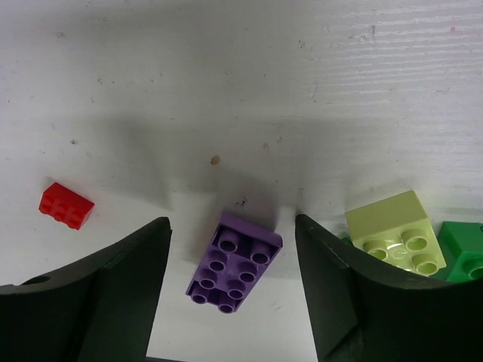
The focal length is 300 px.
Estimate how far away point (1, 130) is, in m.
0.144
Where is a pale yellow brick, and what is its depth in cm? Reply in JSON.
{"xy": [392, 230], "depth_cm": 12.3}
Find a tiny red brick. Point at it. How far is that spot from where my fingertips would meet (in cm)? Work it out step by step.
Where the fingertips would meet: pixel (232, 221), depth ≈ 14.9 cm
Tiny red brick: pixel (66, 204), depth ≈ 15.8 cm
Ahead = object depth - fingertip depth = 15.8 - 14.9 = 0.9 cm
Right of the fingertips ≈ -8.9 cm
Down from the fingertips ≈ -0.8 cm
Straight-line distance = √(ahead² + right² + down²) = √(0.9² + (-8.9)² + (-0.8)²) = 9.0 cm
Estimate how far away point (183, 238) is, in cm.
17.0
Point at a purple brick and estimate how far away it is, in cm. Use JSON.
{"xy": [234, 263], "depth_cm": 14.8}
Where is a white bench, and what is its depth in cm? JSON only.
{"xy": [226, 75], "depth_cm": 11.5}
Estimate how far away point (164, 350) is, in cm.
25.5
